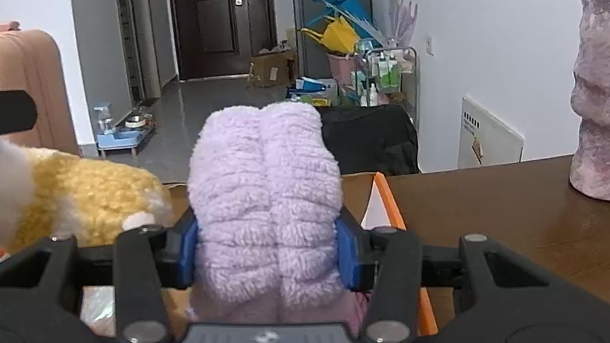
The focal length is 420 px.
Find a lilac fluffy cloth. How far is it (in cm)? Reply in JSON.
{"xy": [265, 179], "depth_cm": 12.6}
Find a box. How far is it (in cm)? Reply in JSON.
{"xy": [271, 69], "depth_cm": 421.1}
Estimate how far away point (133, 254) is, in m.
0.08
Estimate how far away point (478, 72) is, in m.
1.23
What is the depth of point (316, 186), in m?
0.12
